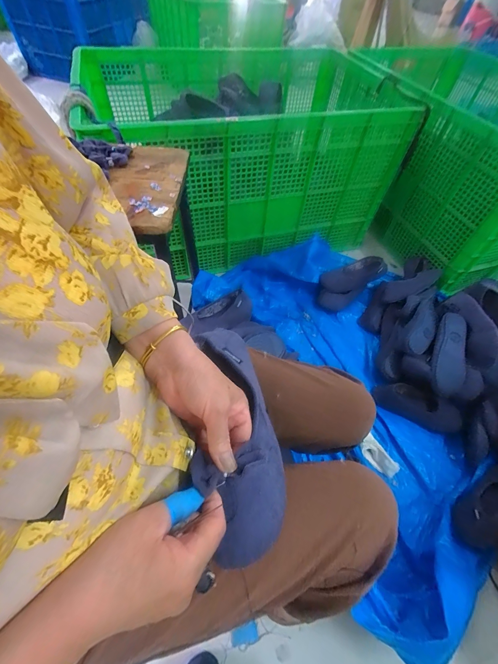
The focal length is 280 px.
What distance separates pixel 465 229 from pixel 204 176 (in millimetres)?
933

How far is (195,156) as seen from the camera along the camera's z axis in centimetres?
79.5

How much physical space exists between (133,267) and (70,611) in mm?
256

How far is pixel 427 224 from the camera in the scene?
1.151m

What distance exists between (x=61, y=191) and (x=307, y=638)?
88.2cm

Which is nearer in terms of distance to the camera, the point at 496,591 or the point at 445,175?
the point at 496,591

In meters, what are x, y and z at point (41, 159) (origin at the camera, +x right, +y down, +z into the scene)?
(-0.149, -0.124, 0.204)

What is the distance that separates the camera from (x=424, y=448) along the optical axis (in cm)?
81.5

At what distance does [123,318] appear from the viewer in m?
0.280

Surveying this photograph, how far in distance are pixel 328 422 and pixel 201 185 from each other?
30.84 inches

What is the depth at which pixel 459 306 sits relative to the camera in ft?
2.904

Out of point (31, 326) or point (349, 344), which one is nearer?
point (31, 326)

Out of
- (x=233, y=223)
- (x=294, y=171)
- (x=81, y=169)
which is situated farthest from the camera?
(x=233, y=223)

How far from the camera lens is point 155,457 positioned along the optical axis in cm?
26.0

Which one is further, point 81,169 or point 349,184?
point 349,184

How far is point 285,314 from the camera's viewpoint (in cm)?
105.9

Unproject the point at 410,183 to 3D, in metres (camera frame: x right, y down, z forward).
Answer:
(0.672, -0.615, 1.176)

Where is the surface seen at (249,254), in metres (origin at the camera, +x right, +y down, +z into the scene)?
(0.001, -0.317, 1.150)

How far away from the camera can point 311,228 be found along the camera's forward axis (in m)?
1.171

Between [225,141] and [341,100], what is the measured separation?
892 mm

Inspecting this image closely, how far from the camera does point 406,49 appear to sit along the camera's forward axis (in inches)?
52.21

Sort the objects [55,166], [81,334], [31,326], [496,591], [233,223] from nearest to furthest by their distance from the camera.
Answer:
[31,326], [81,334], [55,166], [496,591], [233,223]

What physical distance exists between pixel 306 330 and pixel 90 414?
906 millimetres
